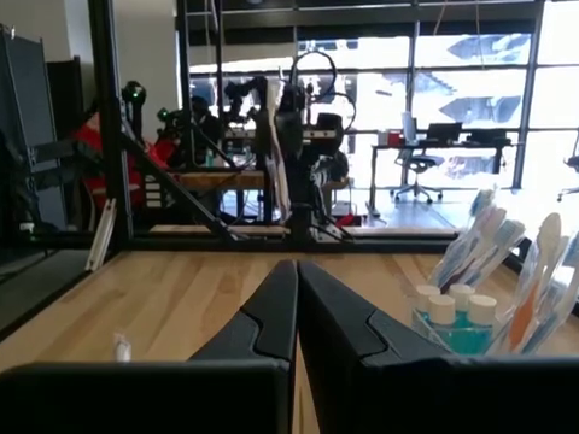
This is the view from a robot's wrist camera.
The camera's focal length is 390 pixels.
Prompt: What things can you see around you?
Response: Wrapped toothbrushes, small capped bottles, a wooden tabletop, robotic equipment, a desk, an office chair and large windows.

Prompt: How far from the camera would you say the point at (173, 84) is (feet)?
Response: 11.3

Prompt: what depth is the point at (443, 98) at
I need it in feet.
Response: 14.0

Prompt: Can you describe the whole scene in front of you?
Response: My black gripper fingers are over a light wooden tabletop, with wrapped toothbrushes and small bottles of blue-green liquid with white caps on the right. Behind the table are black frames and robotic equipment. Further back, a desk and an office chair stand by large, bright windows.

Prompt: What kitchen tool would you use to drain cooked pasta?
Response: A colander.

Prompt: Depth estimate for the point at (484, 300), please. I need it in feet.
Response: 1.2

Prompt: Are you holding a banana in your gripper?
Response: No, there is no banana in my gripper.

